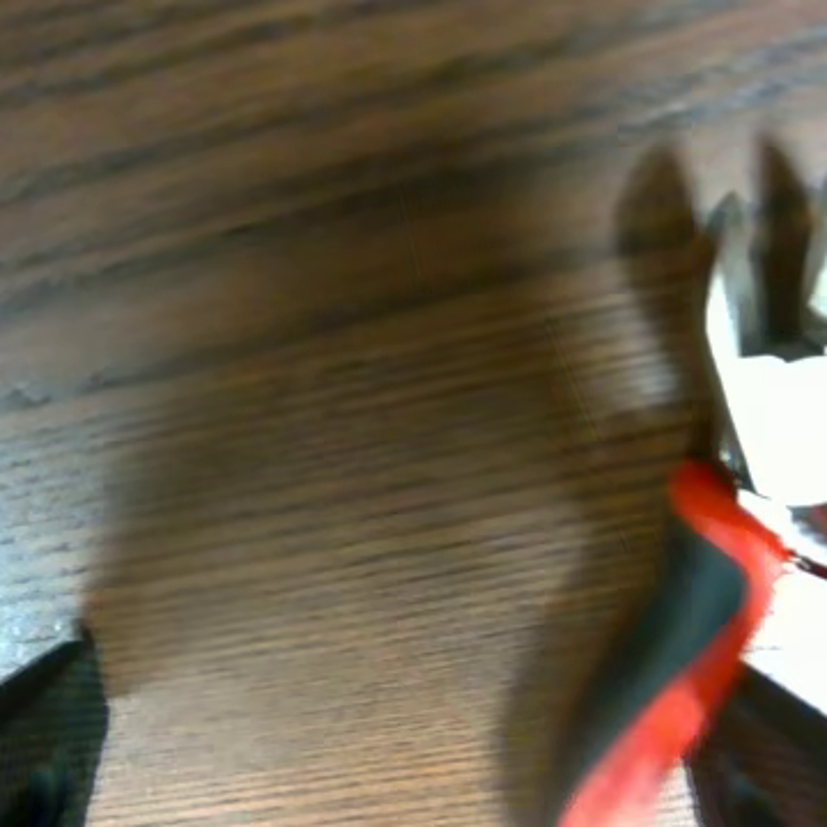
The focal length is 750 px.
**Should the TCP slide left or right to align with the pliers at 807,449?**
right

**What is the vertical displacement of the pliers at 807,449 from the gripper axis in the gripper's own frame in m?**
up 0.038

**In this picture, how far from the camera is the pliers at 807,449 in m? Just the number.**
0.072

